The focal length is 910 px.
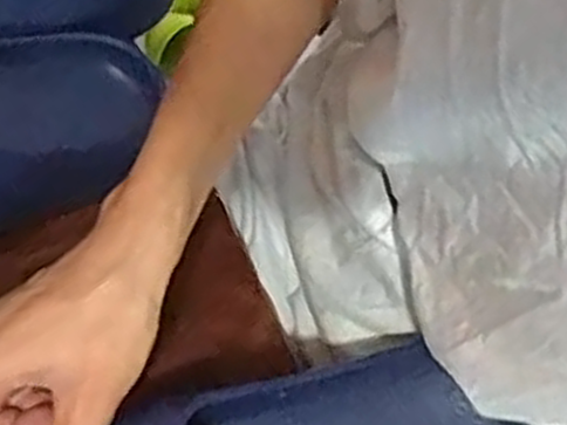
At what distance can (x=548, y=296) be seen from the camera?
30.5 centimetres

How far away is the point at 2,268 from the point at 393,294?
20.5cm

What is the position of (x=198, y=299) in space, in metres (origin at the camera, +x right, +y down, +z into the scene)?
(-0.045, 0.045, 0.486)

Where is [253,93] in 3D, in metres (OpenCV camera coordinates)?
(-0.014, -0.056, 0.422)

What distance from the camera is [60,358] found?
364 millimetres

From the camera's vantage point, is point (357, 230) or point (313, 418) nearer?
point (313, 418)

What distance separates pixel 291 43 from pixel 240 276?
142 millimetres

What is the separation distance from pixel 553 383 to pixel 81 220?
274mm

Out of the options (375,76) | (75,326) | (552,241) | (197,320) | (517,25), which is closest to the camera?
(517,25)

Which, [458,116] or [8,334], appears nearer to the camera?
[458,116]

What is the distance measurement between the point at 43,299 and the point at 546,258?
0.197m

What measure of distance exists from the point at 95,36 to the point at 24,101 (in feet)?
0.181

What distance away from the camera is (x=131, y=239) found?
0.372m

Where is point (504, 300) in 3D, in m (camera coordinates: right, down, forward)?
(0.078, 0.030, 0.335)

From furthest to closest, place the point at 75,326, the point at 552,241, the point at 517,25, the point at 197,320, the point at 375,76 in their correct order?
the point at 197,320 > the point at 375,76 > the point at 75,326 > the point at 552,241 > the point at 517,25

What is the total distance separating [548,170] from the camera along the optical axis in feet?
0.979

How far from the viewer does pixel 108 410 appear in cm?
36.9

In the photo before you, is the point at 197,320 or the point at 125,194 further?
the point at 197,320

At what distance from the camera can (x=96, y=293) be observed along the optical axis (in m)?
0.365

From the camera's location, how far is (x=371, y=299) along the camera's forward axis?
1.594 feet

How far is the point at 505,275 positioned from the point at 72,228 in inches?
9.99

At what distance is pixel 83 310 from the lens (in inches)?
14.35

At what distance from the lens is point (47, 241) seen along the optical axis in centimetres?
49.0
